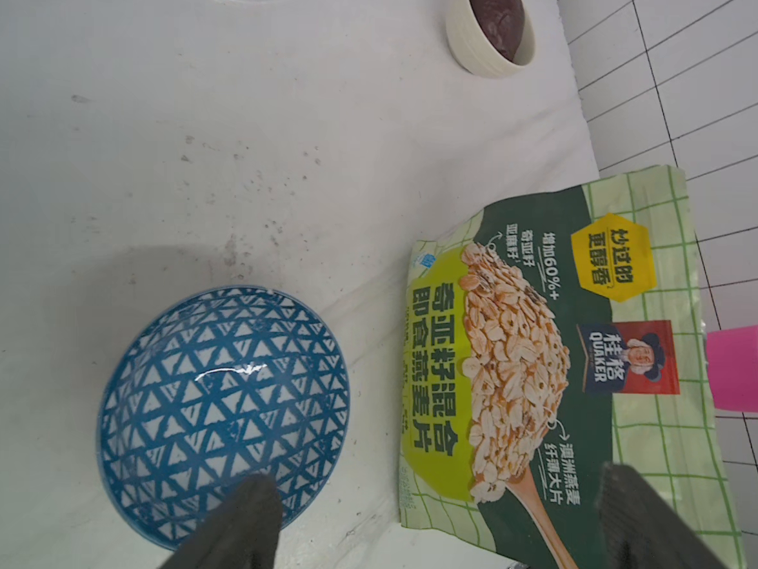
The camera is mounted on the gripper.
Is the white bowl at column 472, row 49 more than 30 cm distant from the gripper fingertips along a straight line? Yes.
Looking at this image, would you say the bag at column 553, row 369 sits within 8 cm of the gripper's fingertips in a direct line? No.
